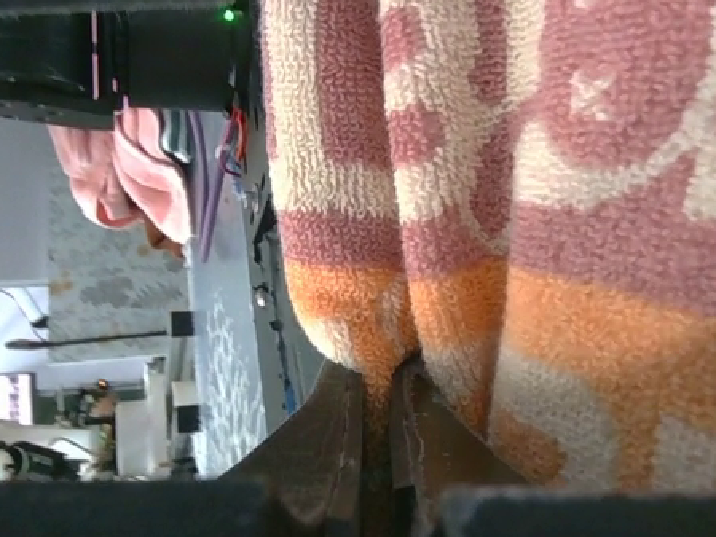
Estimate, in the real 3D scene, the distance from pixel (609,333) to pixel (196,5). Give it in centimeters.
approx. 9.7 centimeters
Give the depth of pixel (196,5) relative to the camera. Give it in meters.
approx. 0.132 meters
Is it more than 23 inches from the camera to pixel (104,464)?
yes
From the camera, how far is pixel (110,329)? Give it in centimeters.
approx. 217.4 centimeters
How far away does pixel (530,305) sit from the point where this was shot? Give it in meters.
approx. 0.099 meters
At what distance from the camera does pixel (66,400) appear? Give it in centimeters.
approx. 287.3 centimeters
